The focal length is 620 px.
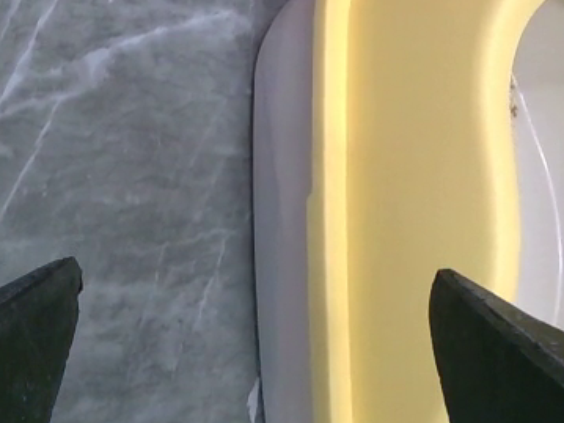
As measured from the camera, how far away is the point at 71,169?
0.259 m

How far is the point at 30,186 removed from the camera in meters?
0.249

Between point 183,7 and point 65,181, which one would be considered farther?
point 183,7

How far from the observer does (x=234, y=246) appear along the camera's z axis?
12.36 inches

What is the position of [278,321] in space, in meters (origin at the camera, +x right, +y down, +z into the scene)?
(-0.001, 0.051, 0.285)

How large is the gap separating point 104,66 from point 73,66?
1.4 cm

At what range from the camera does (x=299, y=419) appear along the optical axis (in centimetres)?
27.2

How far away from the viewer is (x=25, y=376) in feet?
0.390

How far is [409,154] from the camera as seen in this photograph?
226 mm

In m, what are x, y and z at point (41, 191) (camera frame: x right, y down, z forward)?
(-0.099, -0.008, 0.251)

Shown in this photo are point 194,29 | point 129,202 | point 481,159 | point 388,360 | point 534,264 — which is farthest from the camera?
point 534,264

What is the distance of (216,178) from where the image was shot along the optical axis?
30.6 cm

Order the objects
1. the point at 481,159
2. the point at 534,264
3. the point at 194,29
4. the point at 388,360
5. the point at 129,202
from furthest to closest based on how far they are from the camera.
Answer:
the point at 534,264
the point at 194,29
the point at 129,202
the point at 388,360
the point at 481,159

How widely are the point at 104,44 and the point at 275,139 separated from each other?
0.086 meters

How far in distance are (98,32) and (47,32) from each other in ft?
0.073

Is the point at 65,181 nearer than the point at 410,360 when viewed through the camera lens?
No

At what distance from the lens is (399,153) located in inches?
8.98

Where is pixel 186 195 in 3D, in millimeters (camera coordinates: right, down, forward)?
(-46, -8, 296)

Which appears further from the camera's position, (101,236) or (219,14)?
(219,14)

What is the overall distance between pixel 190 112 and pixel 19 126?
0.267 feet

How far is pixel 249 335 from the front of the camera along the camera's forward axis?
32.0cm

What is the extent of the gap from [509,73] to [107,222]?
17.4cm
